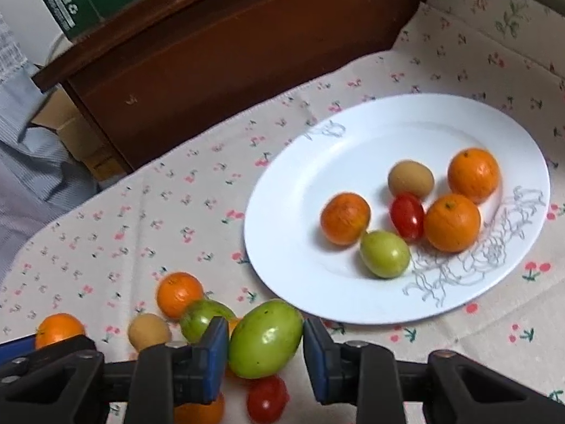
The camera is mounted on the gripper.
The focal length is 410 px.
**I'm trying to tell which is farther from the camera, the green tomato seen at (266, 339) or the red tomato seen at (407, 216). Use a full sentence.**
Of the green tomato seen at (266, 339) and the red tomato seen at (407, 216), the camera is farther from the red tomato.

**Across, is the green fruit bigger than 0.013 metres?**
yes

**Length of the straight line joining the red tomato seen at (407, 216) and the green fruit seen at (384, 253)? Reply in plain English.**
Straight-line distance, the red tomato seen at (407, 216) to the green fruit: 0.029 metres.

**depth of the green fruit
Tell me briefly.**
The green fruit sits 0.203 metres from the camera.

